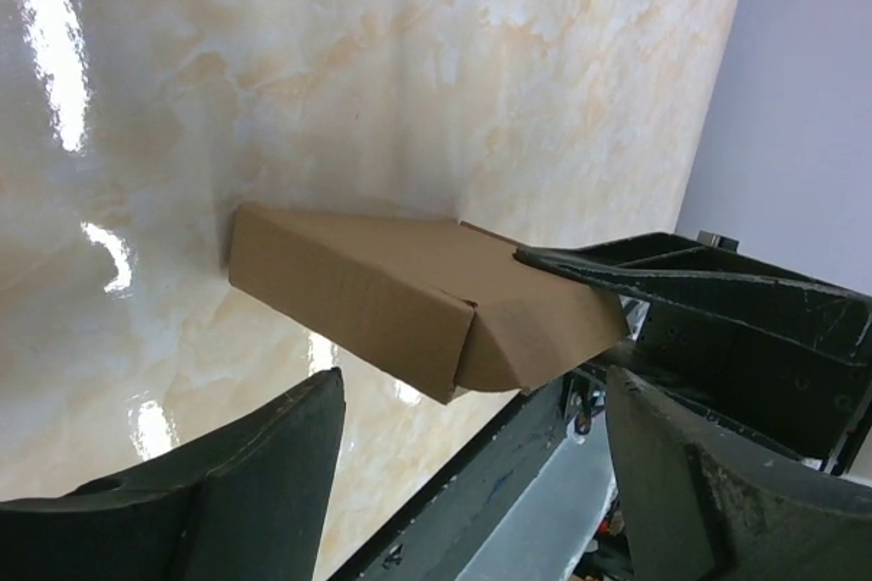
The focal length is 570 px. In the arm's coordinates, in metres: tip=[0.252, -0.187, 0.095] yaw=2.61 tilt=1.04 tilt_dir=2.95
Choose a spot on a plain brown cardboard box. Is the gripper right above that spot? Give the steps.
Plain brown cardboard box: pixel (430, 299)
Where the gripper would land: (259, 295)
Gap right in the picture ≈ -0.003 m
Gap up in the picture ≈ 0.024 m
Picture right, in the arm's axes = (cos(yaw), sin(yaw)) = (cos(2.61), sin(2.61)) = (-0.862, 0.507)
Picture up, in the arm's axes = (-sin(yaw), cos(yaw)) = (-0.507, -0.862)
Move = gap right · picture right + gap up · picture up = -0.003 · (-0.862, 0.507) + 0.024 · (-0.507, -0.862) = (-0.010, -0.022) m
Target = tip + move = (0.252, -0.187) + (-0.010, -0.022) = (0.242, -0.209) m
Distance to move = √((-0.010)² + (-0.022)²) = 0.024 m
Lined up (within 0.02 m)? 0.024 ≥ 0.02, so no
